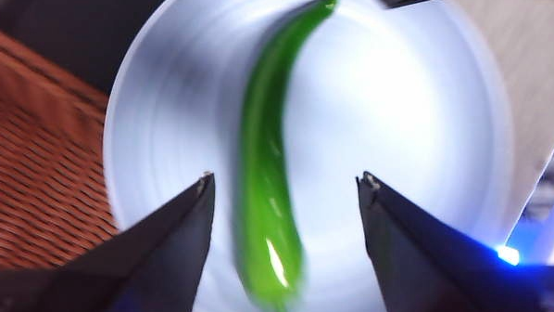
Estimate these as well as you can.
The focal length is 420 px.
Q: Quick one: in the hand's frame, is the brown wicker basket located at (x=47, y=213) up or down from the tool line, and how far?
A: 9.1cm down
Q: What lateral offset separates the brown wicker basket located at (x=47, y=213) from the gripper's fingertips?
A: 15.5cm to the left
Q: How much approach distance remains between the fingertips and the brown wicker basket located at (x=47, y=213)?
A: ~11.5cm
